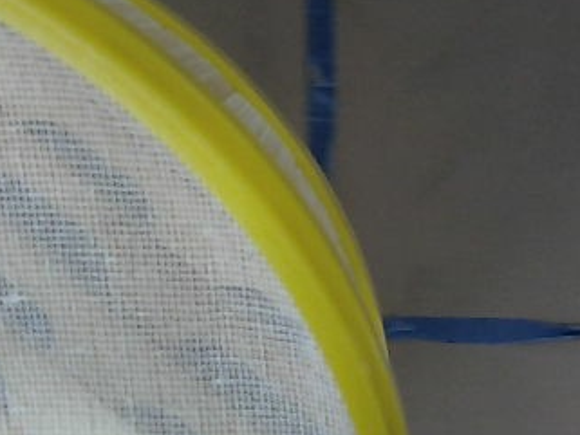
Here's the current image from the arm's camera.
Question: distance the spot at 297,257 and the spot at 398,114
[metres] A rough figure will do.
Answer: About 0.18 m, straight-line.

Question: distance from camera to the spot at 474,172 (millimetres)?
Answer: Around 295 mm.

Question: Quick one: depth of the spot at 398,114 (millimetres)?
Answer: It's roughly 294 mm from the lens.

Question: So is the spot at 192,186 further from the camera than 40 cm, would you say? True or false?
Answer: false

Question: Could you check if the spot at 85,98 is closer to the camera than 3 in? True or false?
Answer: false

